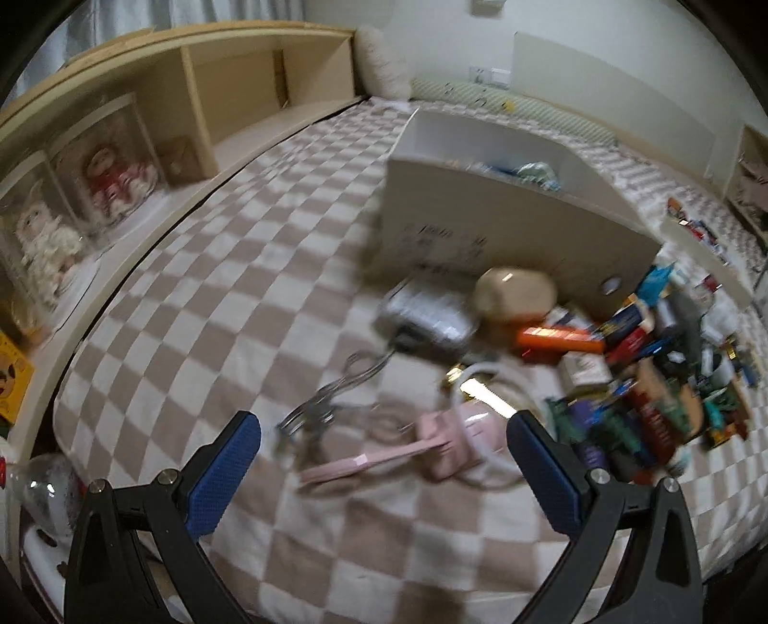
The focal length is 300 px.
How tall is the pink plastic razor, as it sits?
0.021 metres.
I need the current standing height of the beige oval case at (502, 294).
0.046 metres.
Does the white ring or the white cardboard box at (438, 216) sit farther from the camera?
The white cardboard box.
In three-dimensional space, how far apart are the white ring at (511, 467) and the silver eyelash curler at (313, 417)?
0.131 metres.
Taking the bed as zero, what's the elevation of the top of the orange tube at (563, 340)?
0.018 metres.
